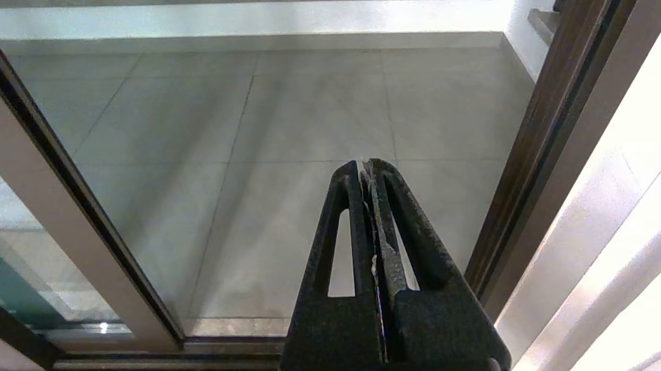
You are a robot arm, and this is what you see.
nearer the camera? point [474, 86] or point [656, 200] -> Point [656, 200]
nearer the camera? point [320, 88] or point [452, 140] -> Point [452, 140]
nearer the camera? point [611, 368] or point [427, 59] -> Point [611, 368]
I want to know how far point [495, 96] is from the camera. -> 1.58 m
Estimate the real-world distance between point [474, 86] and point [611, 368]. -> 1.32 m
